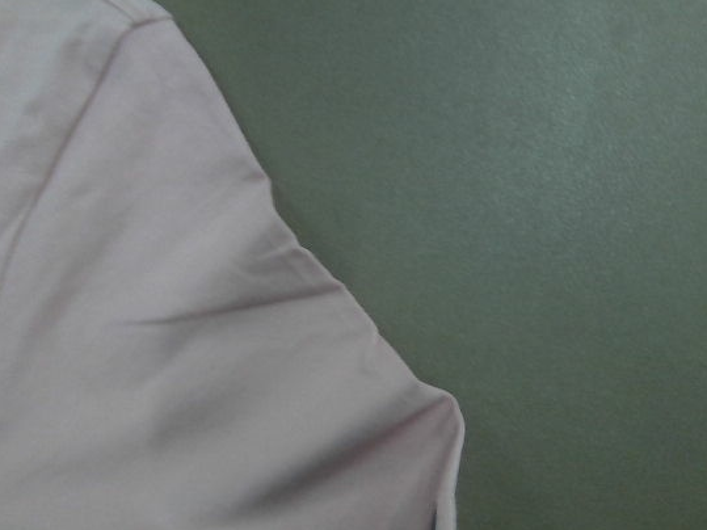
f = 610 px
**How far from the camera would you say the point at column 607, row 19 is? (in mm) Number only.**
187

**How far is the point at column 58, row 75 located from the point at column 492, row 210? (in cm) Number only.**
14.6

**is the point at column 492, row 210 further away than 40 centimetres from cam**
No.

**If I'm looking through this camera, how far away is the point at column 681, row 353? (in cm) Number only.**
16.8

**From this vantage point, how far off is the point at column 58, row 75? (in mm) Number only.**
200

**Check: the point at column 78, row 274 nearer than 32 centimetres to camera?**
Yes.

